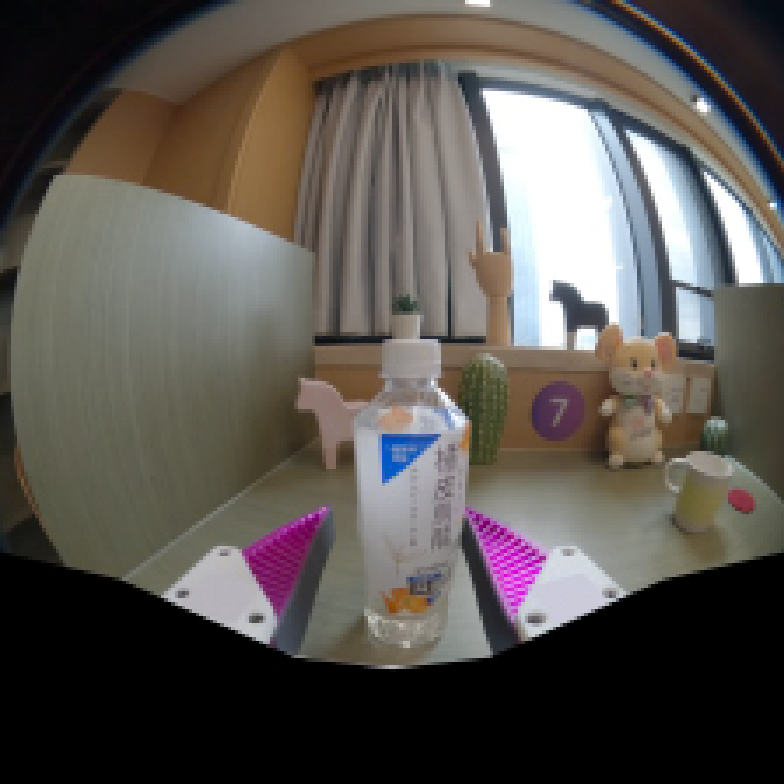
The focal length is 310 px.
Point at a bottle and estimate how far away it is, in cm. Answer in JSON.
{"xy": [411, 446], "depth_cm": 13.1}
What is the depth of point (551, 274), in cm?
103.8
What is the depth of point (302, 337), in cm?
58.4
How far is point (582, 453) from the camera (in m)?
0.515
